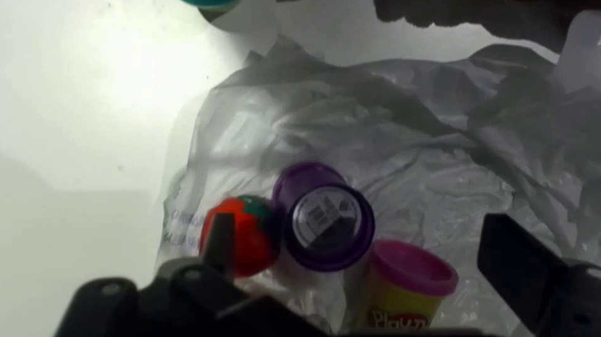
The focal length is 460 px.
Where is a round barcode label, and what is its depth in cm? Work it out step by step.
Location: (328, 207)
Opposite edges: (293, 218), (360, 218)
Size in the image = 360 − 293 = 67 px
Actual size ≈ 3.5 cm
Depth = focal length × actual size ÷ size in the image = 460 × 3.5 ÷ 67 = 24.0 cm
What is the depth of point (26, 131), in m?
0.276
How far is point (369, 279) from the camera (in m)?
0.274
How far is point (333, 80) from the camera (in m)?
0.239
